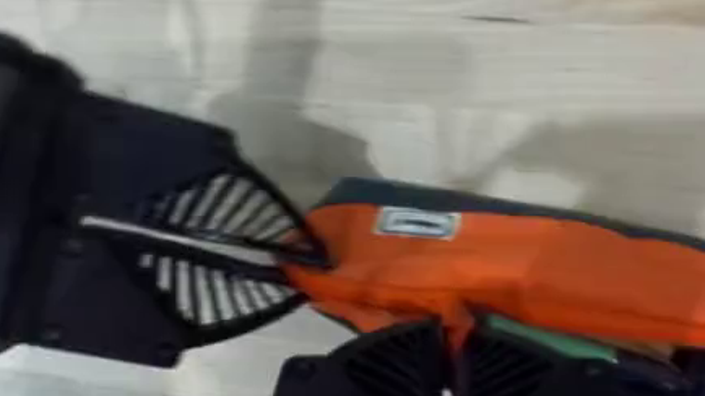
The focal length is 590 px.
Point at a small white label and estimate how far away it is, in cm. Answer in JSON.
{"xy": [400, 221], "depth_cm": 27.6}
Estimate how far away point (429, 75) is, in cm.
31.1
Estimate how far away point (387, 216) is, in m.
0.279
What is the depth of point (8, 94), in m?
0.174
